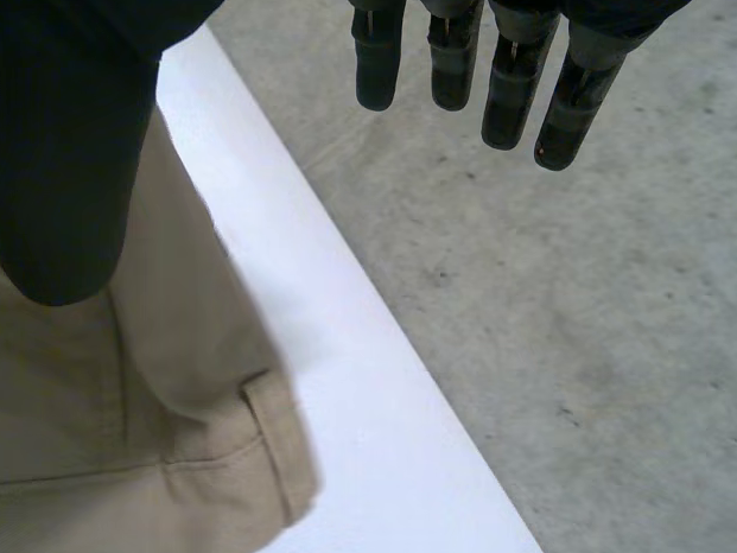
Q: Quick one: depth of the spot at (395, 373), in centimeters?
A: 47 centimeters
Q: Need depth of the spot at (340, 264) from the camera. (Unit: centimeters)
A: 52 centimeters
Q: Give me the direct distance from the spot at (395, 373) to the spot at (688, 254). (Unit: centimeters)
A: 32 centimeters
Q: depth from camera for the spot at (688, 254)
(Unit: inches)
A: 19 inches
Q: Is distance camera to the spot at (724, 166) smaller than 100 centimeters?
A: Yes
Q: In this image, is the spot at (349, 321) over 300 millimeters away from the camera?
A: Yes
